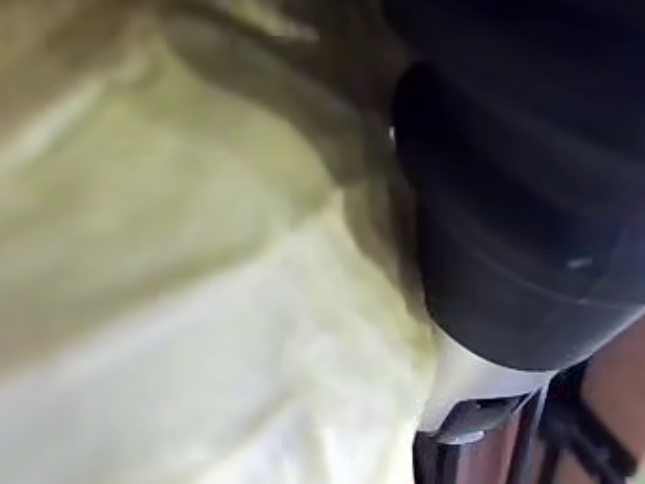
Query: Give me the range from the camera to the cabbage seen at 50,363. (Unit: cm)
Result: About 8.0 centimeters
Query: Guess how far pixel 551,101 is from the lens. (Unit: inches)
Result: About 3.1 inches
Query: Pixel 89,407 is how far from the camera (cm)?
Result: About 8.0 centimeters
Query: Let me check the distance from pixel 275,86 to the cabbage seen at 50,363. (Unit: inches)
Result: About 2.5 inches
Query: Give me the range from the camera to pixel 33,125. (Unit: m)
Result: About 0.098 meters
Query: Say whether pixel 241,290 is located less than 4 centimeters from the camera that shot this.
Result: No
